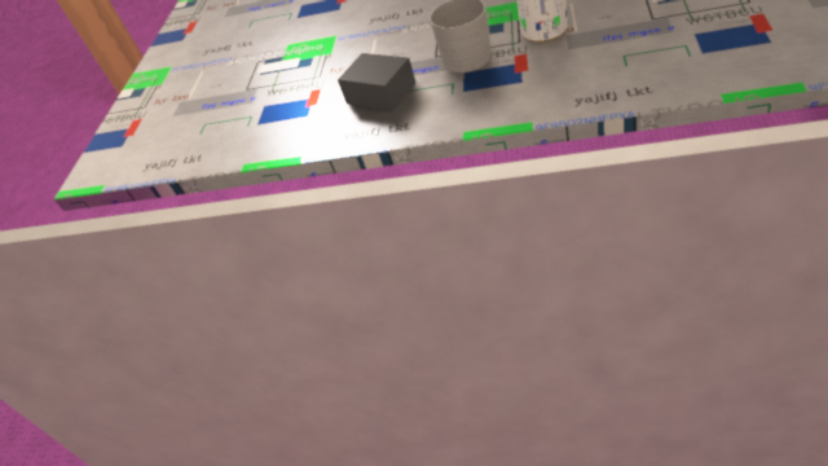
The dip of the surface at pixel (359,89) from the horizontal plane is 89 degrees.
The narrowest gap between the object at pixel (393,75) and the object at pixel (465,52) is 0.051 m.
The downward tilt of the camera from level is 44 degrees.
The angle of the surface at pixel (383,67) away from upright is 90 degrees.
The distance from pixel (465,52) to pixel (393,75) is 0.118 m.
